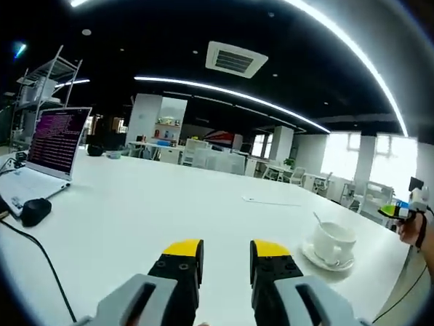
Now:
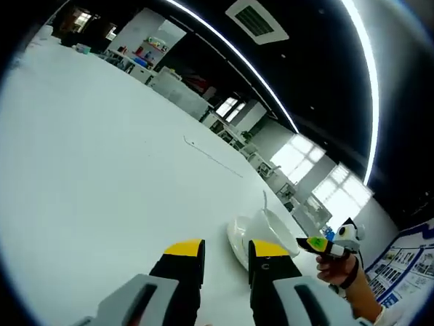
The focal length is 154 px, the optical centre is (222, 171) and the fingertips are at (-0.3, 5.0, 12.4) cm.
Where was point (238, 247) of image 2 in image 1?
[314, 257]
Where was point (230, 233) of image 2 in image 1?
[304, 250]
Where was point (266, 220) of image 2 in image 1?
[323, 231]
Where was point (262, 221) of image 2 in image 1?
[320, 233]
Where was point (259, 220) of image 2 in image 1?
[319, 233]
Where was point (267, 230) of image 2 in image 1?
[327, 238]
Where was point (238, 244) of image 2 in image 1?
[312, 255]
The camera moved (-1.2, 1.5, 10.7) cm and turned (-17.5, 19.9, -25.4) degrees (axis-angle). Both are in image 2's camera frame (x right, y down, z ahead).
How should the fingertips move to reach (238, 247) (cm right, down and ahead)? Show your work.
Match in image 1: (314, 257)
Lens distortion: too large to triangulate
Depth by eye ~ 20.5 cm
Right of the camera ~ 2.3 cm
Down from the camera ~ 11.1 cm
Offset = (right, down, depth) - fingertips = (2.3, 11.1, 20.5) - (-0.3, 5.0, 12.4) = (2.6, 6.1, 8.1) cm
Between the fingers? no
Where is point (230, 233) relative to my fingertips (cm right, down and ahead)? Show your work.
Match in image 1: (304, 250)
Lens distortion: too large to triangulate
Depth by eye ~ 22.4 cm
Right of the camera ~ 1.3 cm
Down from the camera ~ 9.5 cm
Offset = (right, down, depth) - fingertips = (1.3, 9.5, 22.4) - (-0.3, 5.0, 12.4) = (1.6, 4.5, 10.0) cm
Between the fingers? no
